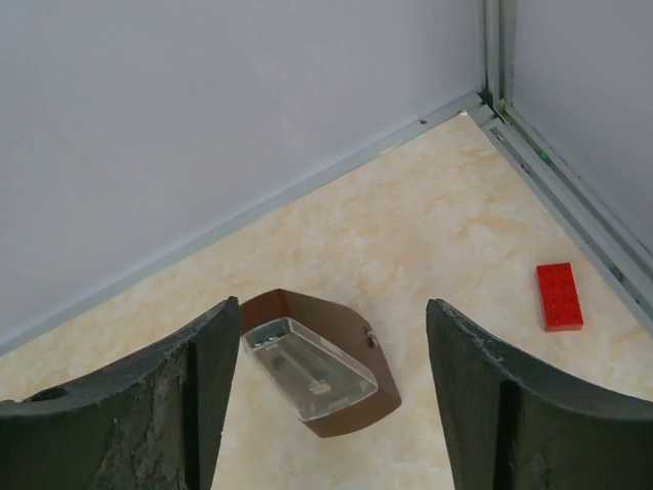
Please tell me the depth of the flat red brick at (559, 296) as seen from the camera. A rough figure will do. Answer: approx. 16 inches
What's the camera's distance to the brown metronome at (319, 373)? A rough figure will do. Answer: approx. 14 inches
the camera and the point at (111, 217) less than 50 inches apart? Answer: yes
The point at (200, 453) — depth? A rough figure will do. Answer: approx. 4 inches
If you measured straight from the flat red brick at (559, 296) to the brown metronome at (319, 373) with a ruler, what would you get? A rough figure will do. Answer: approx. 10 inches
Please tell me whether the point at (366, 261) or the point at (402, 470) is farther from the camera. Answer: the point at (366, 261)
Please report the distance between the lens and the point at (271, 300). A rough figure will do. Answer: approx. 12 inches
